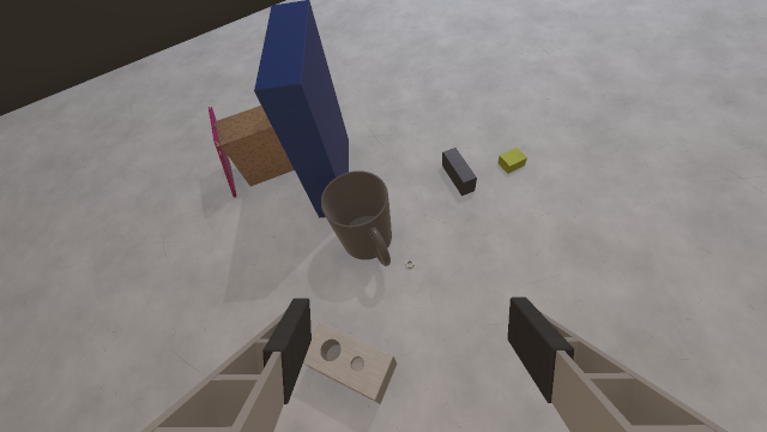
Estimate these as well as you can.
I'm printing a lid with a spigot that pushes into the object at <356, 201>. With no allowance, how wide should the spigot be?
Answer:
roughly 0.07 m
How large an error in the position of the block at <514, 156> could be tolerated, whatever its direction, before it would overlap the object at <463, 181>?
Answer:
roughly 0.05 m
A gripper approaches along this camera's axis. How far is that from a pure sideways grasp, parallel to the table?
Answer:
roughly 57°
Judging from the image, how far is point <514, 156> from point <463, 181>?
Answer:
roughly 0.09 m
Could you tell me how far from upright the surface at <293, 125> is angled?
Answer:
roughly 0°
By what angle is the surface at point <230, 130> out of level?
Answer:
roughly 0°
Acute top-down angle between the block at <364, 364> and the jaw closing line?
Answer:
roughly 25°
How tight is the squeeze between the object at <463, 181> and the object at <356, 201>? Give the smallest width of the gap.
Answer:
roughly 0.11 m
